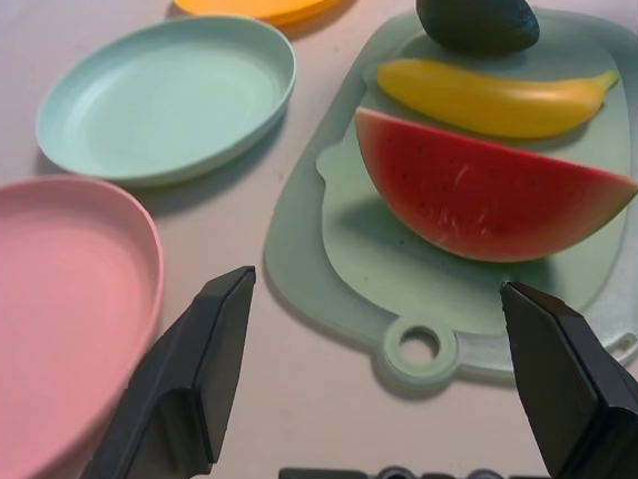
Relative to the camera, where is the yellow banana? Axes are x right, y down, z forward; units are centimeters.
(8.3, -9.8, 26.3)
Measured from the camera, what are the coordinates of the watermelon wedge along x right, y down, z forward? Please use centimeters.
(6.1, -2.7, 18.6)
